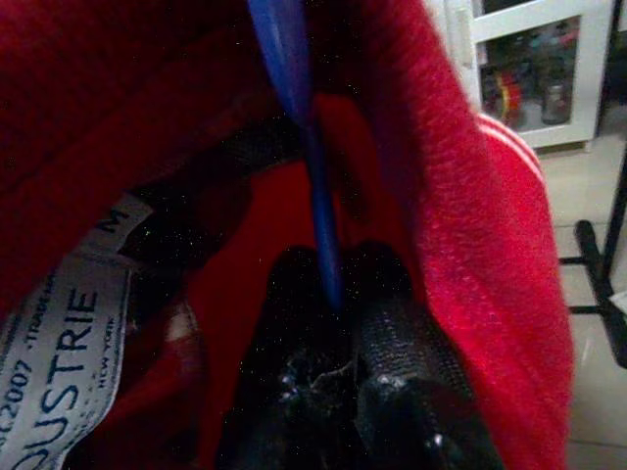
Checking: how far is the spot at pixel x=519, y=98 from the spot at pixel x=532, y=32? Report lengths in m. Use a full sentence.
The vector from the spot at pixel x=519, y=98 to the spot at pixel x=532, y=32 has a length of 0.144 meters.
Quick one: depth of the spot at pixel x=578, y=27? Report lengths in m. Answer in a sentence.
The camera's distance to the spot at pixel x=578, y=27 comes out to 0.870 meters.
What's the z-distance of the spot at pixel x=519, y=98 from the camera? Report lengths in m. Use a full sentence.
From where the picture was taken, the spot at pixel x=519, y=98 is about 0.966 meters away.
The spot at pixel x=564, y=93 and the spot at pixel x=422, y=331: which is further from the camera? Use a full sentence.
As for the spot at pixel x=564, y=93 and the spot at pixel x=422, y=331, the farther away is the spot at pixel x=564, y=93.
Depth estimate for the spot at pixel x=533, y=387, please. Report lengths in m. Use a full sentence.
The range from the camera to the spot at pixel x=533, y=387 is 0.091 meters.
